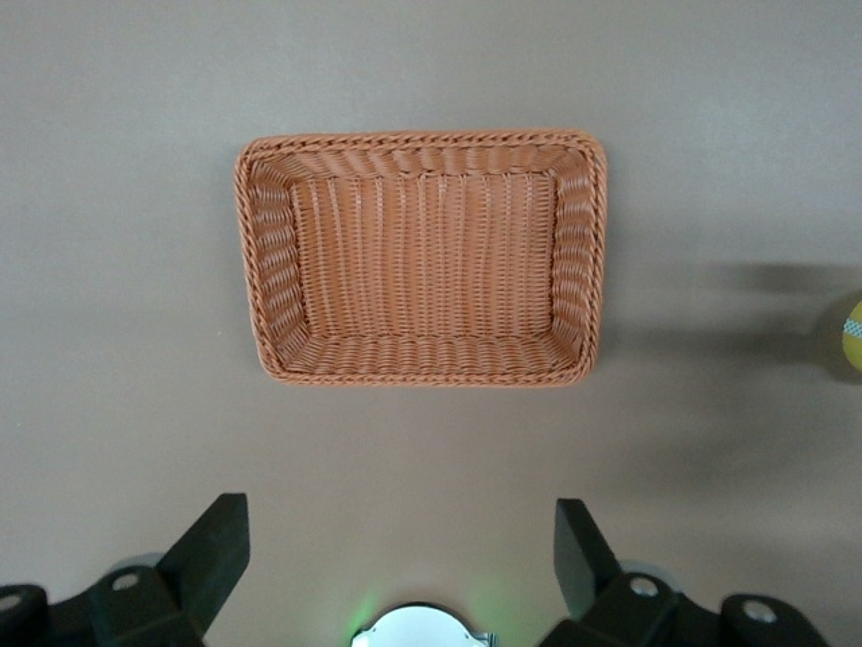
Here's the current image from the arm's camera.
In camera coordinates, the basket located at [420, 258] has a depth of 56.1 cm.
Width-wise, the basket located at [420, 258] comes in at 24.2 cm.
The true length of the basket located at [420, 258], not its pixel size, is 34.7 cm.
